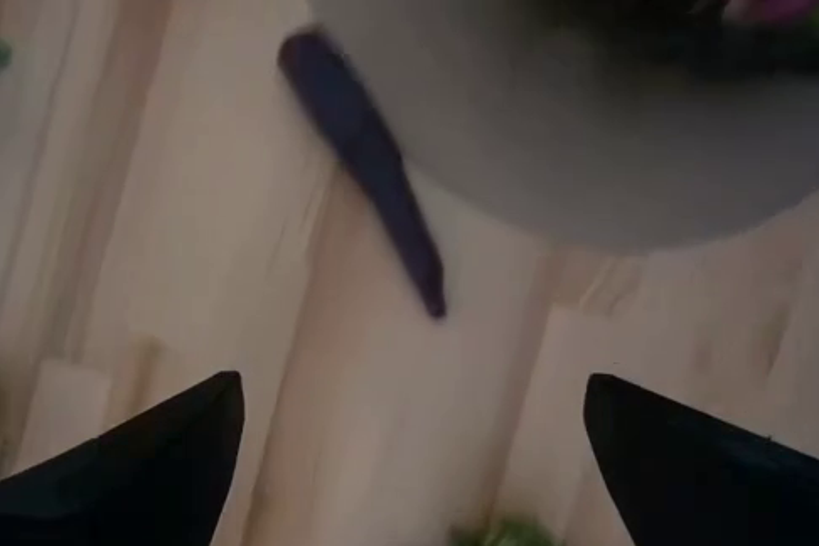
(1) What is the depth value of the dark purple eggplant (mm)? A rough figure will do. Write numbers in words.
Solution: Two hundred eighty millimetres
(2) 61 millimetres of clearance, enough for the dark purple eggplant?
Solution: Yes
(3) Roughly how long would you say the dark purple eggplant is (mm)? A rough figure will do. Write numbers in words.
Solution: One hundred forty-five millimetres
